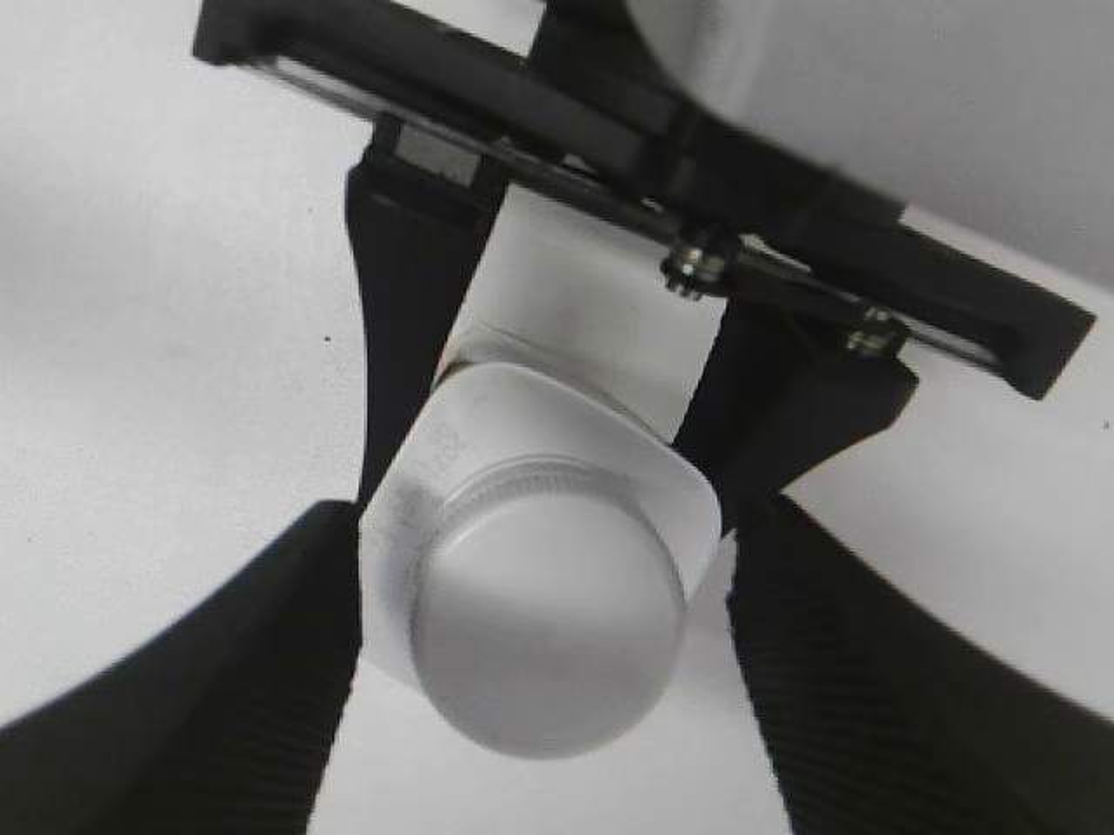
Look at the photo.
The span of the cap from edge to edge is 3.4 cm.
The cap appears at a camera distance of 10.8 cm.
